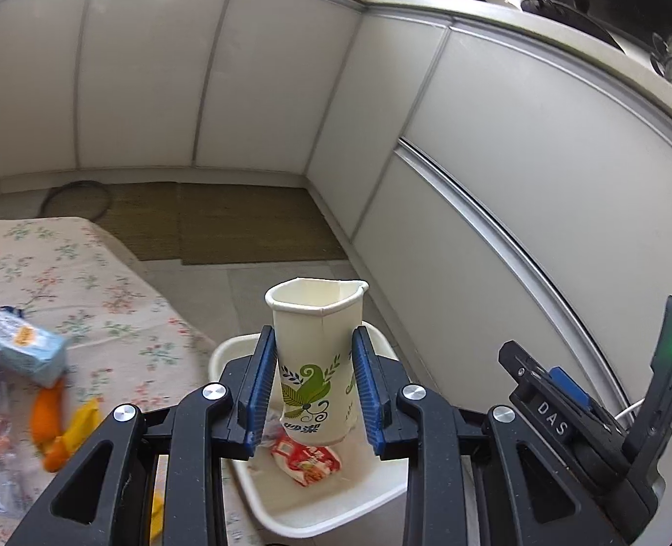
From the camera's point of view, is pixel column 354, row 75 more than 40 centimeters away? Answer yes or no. Yes.
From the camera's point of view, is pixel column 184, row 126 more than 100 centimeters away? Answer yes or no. No.
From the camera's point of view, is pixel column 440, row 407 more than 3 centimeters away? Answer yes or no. Yes.
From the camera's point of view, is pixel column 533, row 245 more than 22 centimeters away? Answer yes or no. Yes.
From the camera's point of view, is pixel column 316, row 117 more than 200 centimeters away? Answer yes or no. No.
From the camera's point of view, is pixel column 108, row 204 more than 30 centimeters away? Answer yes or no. Yes.
